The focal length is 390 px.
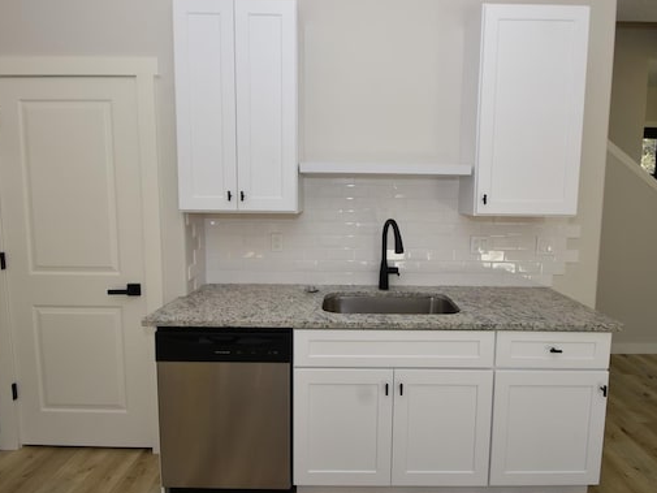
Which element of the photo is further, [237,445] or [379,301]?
[379,301]

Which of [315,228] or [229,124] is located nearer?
[229,124]

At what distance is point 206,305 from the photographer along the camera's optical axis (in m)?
1.99

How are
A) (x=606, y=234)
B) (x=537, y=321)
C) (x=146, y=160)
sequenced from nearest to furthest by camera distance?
(x=537, y=321) < (x=146, y=160) < (x=606, y=234)

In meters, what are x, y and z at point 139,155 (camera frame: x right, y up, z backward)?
(-0.98, 0.48, -2.14)

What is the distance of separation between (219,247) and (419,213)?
4.03 feet

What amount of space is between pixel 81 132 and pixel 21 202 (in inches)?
19.6

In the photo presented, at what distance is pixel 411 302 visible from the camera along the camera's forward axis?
2.30 metres

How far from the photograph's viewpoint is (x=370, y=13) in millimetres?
2203

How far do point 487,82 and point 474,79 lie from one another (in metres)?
0.19

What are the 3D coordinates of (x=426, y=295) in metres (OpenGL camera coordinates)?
(0.57, -0.29, -2.28)

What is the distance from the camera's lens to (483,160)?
195 cm

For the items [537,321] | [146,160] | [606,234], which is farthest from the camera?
[606,234]

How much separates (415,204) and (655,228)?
257 centimetres

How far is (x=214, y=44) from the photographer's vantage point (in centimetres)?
192

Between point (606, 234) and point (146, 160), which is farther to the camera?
point (606, 234)

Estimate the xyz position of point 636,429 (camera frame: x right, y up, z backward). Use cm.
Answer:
(192, -114, -236)

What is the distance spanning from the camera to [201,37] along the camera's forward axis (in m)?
1.92

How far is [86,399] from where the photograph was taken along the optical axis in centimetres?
233

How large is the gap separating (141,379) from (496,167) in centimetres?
223

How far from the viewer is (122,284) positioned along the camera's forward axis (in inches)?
87.6

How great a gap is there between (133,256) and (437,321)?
1.62 m

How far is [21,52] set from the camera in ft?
6.94
